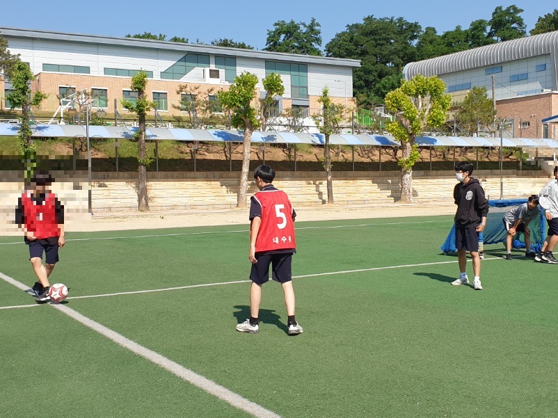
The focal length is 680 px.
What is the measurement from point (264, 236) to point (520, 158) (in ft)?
156

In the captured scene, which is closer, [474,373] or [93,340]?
[474,373]

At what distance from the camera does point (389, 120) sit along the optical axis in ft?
152

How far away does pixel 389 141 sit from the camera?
145 feet

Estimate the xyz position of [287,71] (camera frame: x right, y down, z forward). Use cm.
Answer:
(80, -1209, 5985)

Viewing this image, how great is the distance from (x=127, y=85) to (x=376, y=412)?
49.5 m

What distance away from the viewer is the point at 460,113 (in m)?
52.2

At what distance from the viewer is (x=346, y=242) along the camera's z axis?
17985mm

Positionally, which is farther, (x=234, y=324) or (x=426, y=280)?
(x=426, y=280)

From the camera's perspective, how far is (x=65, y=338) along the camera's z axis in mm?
7639

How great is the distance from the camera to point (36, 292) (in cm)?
998

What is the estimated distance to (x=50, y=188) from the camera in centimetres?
969

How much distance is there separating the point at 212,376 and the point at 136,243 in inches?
511

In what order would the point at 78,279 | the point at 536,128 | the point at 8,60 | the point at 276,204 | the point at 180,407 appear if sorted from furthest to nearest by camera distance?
the point at 536,128 → the point at 8,60 → the point at 78,279 → the point at 276,204 → the point at 180,407

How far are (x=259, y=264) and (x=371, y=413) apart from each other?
258 cm

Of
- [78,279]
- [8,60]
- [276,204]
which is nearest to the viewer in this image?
[276,204]

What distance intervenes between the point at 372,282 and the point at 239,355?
15.8 ft

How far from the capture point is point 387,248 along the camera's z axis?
16.2 metres

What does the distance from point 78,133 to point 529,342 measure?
106 feet

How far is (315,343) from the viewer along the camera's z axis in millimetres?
7134

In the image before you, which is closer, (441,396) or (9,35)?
(441,396)

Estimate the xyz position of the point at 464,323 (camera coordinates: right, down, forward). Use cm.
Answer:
(218, 134, 792)

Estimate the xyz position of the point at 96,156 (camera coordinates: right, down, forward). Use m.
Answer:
(-10.66, -3.11, 40.90)
